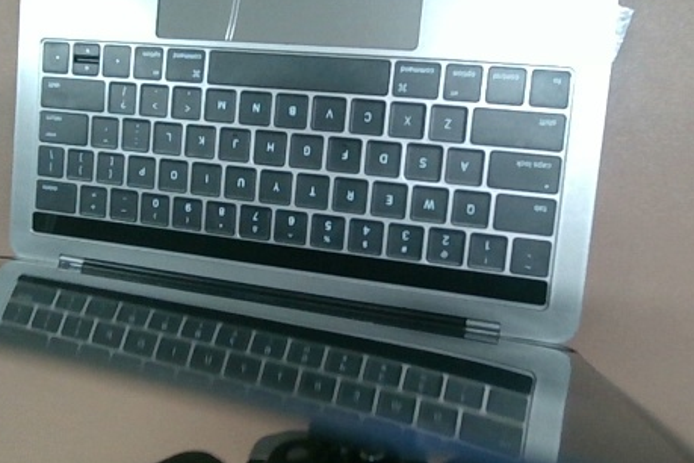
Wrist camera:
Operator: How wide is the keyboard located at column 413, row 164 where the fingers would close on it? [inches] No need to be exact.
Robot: 4 in
